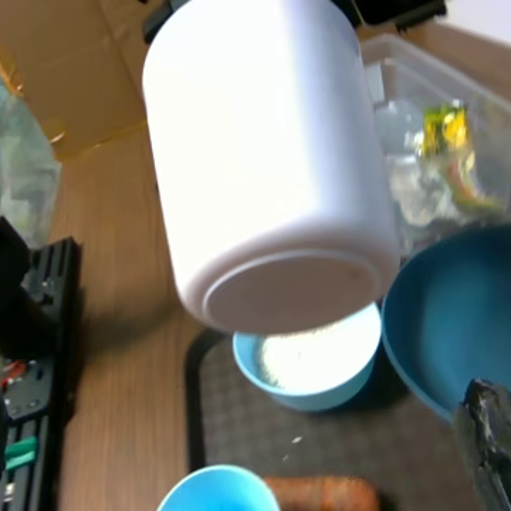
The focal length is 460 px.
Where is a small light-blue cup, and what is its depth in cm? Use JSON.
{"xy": [223, 488], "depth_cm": 27.7}
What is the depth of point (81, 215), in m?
0.747
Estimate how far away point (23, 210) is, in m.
1.017
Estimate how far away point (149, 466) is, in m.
0.382
